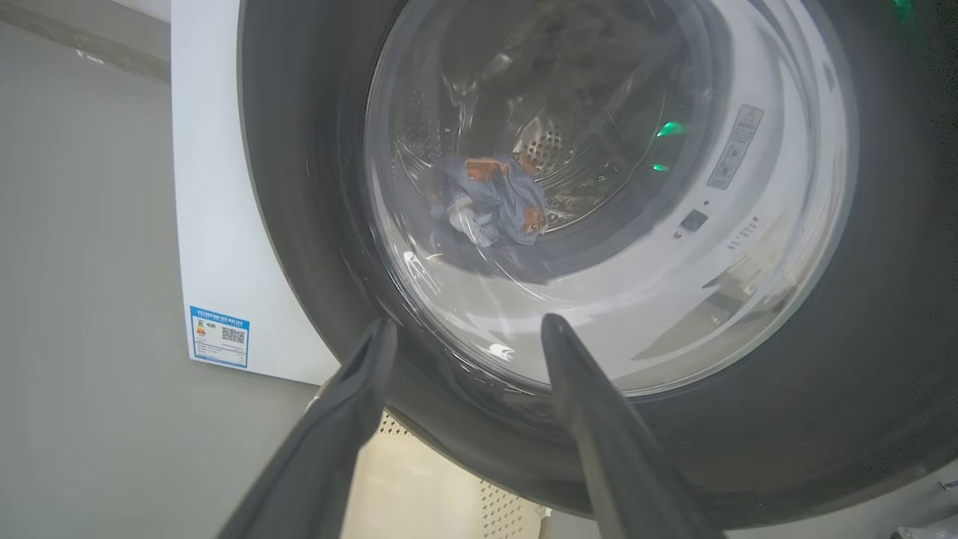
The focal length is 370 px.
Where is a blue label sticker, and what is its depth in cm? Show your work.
Pixel: (221, 332)
Endpoints: (191, 331), (248, 343)
Size in pixels = sqrt((248 - 191)^2 + (343 - 331)^2) = 58 px
Real size: about 6.9 cm
Distance = focal length * real size / size in pixels = 370 * 6.9 / 58 = 44.0 cm
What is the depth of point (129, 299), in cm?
51.3
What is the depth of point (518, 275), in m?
0.44
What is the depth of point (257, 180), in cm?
29.7
